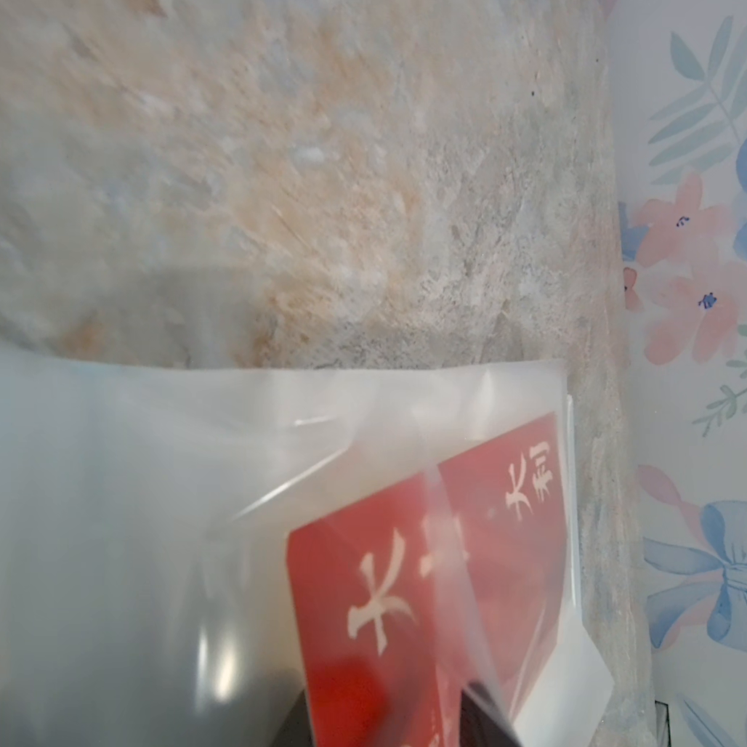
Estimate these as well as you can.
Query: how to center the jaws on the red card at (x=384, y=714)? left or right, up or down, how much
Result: Left: 0.002 m, down: 0.007 m
